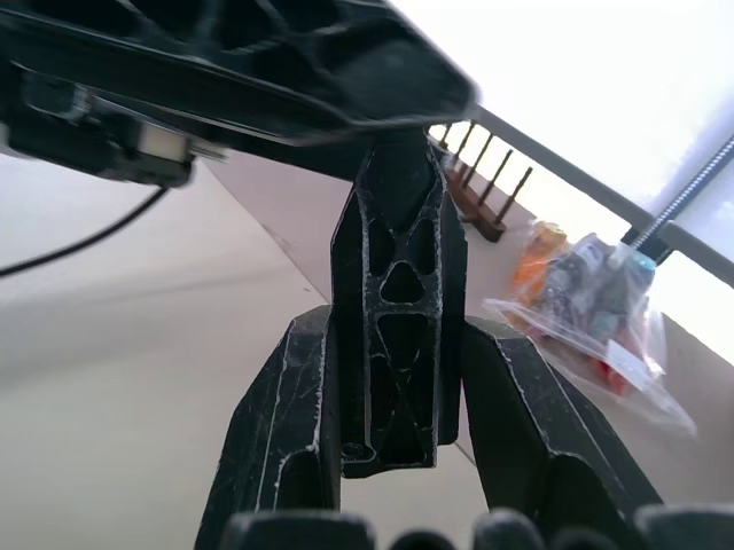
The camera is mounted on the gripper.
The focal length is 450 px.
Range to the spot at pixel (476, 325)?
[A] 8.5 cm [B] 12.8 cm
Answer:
A
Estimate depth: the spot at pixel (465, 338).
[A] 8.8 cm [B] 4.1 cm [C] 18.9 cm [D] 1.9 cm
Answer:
A
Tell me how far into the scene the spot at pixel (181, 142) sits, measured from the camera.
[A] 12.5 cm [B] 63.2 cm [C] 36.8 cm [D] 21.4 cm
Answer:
A
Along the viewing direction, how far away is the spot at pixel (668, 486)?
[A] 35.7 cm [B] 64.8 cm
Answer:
A
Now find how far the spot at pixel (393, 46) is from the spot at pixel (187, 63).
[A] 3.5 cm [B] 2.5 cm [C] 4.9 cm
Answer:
A
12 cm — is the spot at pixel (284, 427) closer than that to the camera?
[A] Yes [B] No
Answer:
A
